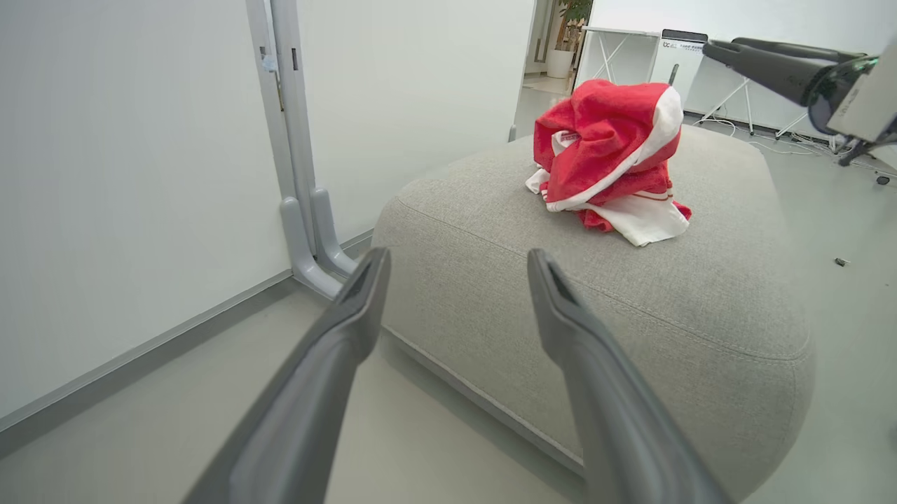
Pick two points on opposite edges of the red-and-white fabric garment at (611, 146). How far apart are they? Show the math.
Physical size ≈ 15.0 cm
Opposite edges: (606, 232), (615, 84)
Size in pixels = √((615 − 606)² + (232 − 84)²) = 148 px
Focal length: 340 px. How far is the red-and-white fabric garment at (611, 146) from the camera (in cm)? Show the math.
Distance = focal length × physical size ÷ size in pixels = 340 × 15.0 ÷ 148 = 34.5 cm
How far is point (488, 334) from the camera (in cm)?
39.9
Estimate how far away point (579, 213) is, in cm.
40.4
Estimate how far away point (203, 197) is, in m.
0.512
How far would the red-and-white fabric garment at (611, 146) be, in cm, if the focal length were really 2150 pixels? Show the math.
Distance = focal length × physical size ÷ size in pixels = 2150 × 15.0 ÷ 148 = 217.9 cm
